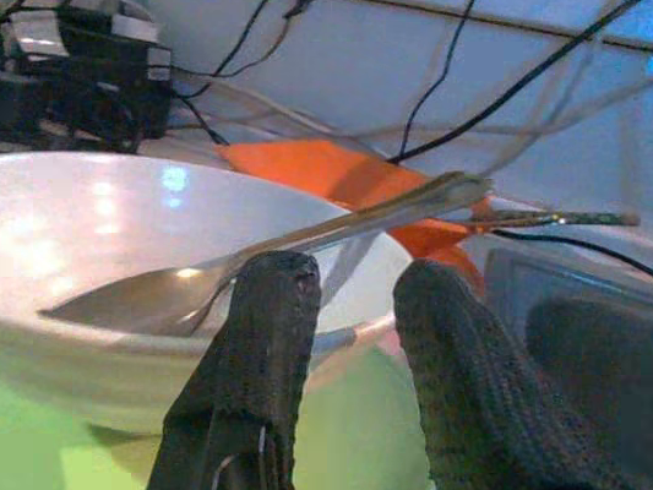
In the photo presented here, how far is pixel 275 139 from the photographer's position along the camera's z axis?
1.924 feet

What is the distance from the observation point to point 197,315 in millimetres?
194

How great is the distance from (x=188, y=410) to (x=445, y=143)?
49.4cm

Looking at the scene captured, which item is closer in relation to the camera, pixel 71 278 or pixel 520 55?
pixel 71 278

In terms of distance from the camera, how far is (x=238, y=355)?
6.9 centimetres

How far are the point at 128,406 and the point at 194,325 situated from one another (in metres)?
0.068

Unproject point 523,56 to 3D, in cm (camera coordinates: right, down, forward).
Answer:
(18.5, -17.7, 47.1)

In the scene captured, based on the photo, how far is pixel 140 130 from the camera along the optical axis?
538mm

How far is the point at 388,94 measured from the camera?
53.1 cm

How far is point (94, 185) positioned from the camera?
206mm

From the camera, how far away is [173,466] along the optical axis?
59 millimetres

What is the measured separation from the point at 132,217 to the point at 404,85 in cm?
38.2

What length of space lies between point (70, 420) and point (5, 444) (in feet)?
0.062

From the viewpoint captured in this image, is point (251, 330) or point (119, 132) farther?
point (119, 132)

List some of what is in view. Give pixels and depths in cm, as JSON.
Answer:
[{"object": "spoon", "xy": [147, 297], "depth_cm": 19.4}]

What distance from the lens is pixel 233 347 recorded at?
7.2cm

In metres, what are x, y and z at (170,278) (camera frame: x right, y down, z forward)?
(-0.065, 0.014, 0.204)

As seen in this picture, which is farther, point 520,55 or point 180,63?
point 180,63
